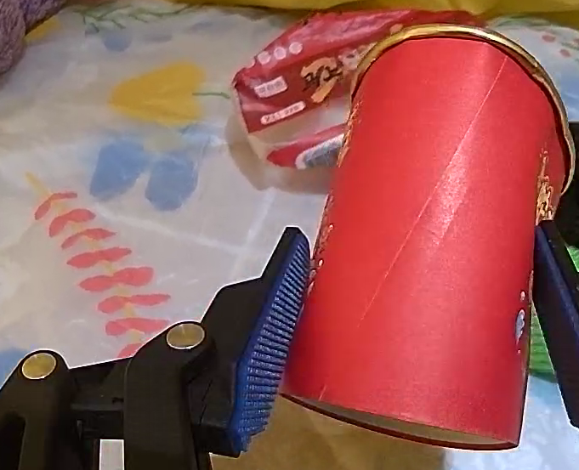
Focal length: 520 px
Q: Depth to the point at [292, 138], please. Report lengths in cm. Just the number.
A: 27.1
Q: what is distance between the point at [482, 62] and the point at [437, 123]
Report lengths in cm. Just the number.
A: 1.9
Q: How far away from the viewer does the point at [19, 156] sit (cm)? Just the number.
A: 28.8
